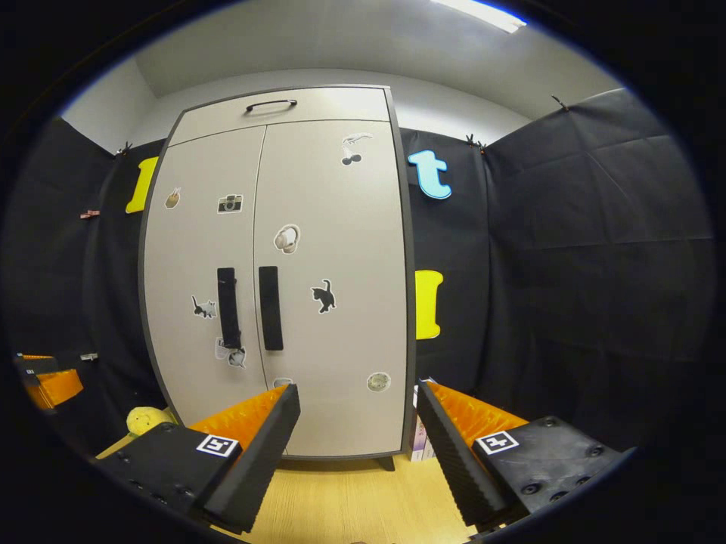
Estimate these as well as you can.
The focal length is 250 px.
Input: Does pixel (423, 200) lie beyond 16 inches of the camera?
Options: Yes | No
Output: Yes
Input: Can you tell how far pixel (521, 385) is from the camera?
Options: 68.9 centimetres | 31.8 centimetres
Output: 68.9 centimetres
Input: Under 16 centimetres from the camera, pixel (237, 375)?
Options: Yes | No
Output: No
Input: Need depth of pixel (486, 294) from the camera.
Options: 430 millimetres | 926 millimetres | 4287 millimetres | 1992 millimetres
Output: 926 millimetres
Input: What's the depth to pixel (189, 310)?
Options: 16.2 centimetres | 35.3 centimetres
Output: 35.3 centimetres
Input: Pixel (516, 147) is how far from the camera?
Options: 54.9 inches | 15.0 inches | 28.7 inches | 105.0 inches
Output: 28.7 inches
